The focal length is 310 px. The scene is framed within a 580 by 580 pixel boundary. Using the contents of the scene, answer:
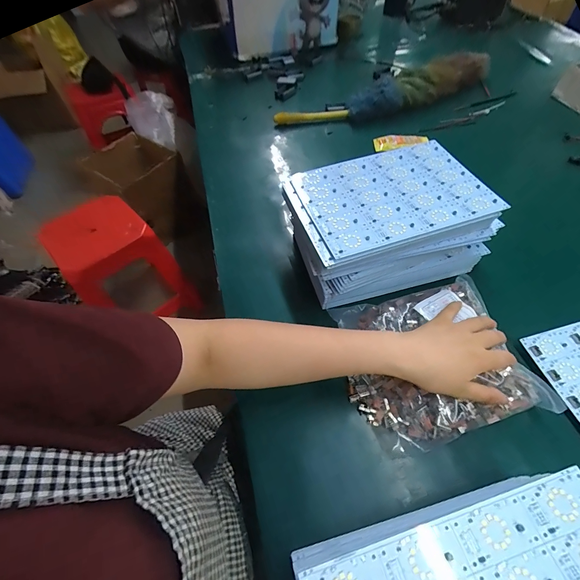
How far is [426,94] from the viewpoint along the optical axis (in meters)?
0.725

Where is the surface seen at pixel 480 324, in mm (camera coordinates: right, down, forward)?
(220, 40, 353)

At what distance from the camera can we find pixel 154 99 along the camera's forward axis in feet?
4.269

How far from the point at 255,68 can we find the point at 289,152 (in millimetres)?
343

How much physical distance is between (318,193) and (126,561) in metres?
0.393

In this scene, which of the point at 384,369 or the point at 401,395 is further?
the point at 401,395

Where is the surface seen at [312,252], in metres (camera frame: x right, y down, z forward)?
(0.029, -0.049, 0.395)

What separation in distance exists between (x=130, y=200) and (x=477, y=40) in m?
1.328

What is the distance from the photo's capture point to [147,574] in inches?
6.30

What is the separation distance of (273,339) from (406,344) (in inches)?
5.39

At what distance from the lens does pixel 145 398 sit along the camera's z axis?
0.787 feet

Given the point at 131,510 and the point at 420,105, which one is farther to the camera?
the point at 420,105

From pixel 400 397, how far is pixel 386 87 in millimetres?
671

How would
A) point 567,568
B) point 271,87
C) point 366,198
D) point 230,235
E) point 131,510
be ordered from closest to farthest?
point 131,510 → point 567,568 → point 366,198 → point 230,235 → point 271,87

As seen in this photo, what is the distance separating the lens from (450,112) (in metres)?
0.774

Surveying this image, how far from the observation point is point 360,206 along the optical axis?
397 mm

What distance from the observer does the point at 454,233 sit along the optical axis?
386mm

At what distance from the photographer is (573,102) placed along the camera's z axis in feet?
2.278

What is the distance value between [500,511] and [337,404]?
0.182 metres

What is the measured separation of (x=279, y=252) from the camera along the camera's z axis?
529mm

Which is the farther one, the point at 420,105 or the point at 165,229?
the point at 165,229

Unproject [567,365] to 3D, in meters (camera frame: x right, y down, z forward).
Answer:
(0.336, 0.092, 0.372)

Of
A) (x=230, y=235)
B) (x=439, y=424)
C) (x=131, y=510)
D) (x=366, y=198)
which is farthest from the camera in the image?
(x=230, y=235)
